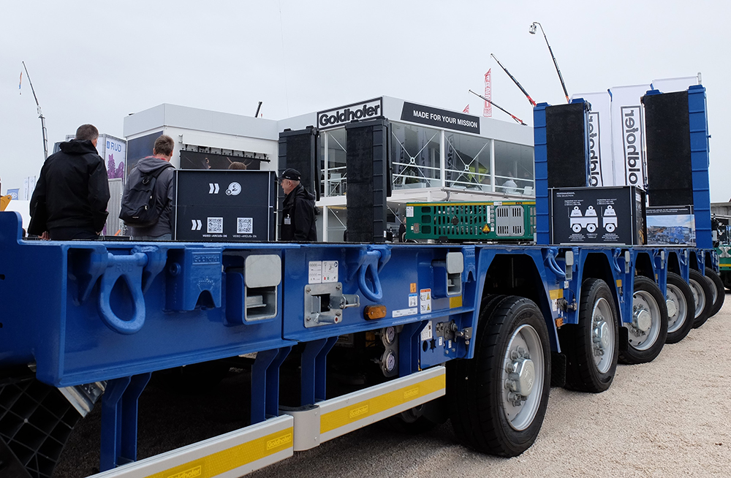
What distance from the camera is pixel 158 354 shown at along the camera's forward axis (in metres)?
1.68

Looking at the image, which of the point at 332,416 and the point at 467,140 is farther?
the point at 467,140

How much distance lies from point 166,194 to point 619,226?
5.98 m

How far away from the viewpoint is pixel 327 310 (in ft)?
7.73

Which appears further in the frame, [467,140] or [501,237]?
[467,140]

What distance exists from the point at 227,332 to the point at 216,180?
2.97 m

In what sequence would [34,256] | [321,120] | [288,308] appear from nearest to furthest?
1. [34,256]
2. [288,308]
3. [321,120]

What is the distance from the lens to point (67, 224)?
13.1 ft

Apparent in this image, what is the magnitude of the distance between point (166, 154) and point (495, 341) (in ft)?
10.6

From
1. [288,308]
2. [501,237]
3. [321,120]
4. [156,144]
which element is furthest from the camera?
[321,120]

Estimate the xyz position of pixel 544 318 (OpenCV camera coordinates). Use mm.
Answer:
(1336, 591, 4195)

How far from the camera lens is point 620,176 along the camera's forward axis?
11.2 meters

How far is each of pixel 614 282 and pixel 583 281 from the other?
2.01 feet

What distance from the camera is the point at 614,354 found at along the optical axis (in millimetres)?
5371

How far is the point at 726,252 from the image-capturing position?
16.8 m

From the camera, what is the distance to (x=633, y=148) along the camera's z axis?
1082 centimetres

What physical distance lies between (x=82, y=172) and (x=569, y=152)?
7762 millimetres

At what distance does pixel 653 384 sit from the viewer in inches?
217

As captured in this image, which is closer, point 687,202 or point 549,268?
point 549,268

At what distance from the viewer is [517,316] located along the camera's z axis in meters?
3.59

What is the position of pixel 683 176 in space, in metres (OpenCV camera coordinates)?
(5.65, -1.11, 10.00)

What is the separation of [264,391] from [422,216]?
6.66 meters

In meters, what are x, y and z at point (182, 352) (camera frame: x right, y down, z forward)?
(-0.57, 0.35, 1.75)
